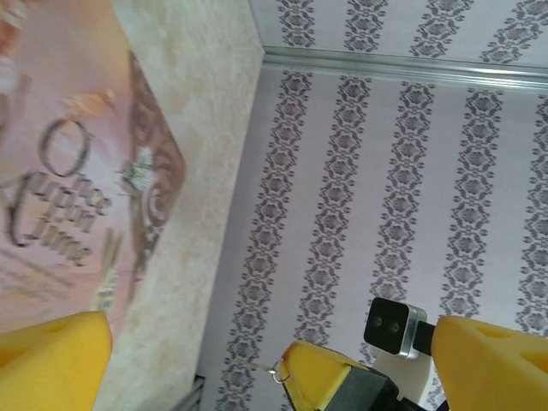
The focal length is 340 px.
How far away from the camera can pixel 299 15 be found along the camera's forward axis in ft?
2.17

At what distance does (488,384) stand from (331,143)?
27.79 inches

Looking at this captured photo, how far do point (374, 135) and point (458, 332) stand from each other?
70.4 centimetres

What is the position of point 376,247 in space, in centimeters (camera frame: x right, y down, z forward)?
(22.3, 8.2, 69.5)

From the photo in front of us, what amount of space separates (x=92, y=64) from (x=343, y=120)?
65.8cm

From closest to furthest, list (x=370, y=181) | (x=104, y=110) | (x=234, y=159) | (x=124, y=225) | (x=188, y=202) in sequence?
(x=104, y=110)
(x=124, y=225)
(x=188, y=202)
(x=234, y=159)
(x=370, y=181)

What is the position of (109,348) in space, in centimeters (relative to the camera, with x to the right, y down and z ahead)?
(-4.5, 4.0, 9.5)

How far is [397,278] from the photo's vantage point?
2.227 ft

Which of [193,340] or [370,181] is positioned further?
[370,181]

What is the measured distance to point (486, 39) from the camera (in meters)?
0.62

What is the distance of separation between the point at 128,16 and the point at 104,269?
23.3cm

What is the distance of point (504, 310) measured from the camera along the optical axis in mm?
638

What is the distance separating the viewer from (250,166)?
76.6 centimetres

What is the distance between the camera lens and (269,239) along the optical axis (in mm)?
734

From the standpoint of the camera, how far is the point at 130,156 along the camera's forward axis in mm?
198

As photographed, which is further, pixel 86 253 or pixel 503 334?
pixel 86 253

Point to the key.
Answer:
(275, 371)

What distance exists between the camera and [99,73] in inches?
6.40
